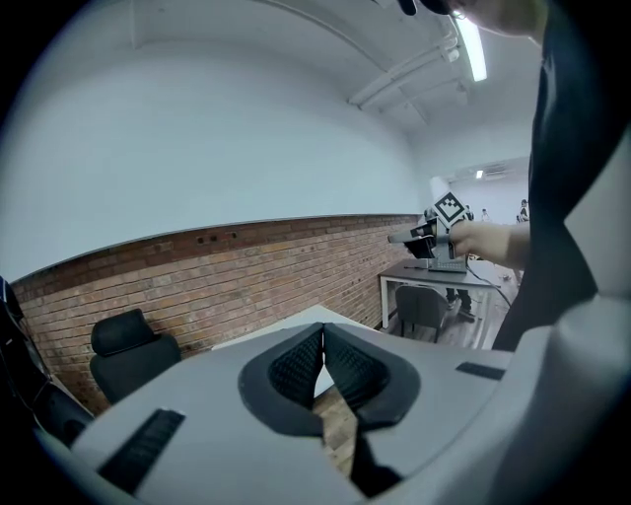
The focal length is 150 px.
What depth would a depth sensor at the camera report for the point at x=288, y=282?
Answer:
103.0 cm
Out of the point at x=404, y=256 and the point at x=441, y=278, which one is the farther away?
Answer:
the point at x=404, y=256
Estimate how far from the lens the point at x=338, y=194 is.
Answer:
112.9 cm
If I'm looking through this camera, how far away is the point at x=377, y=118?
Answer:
160.8 cm
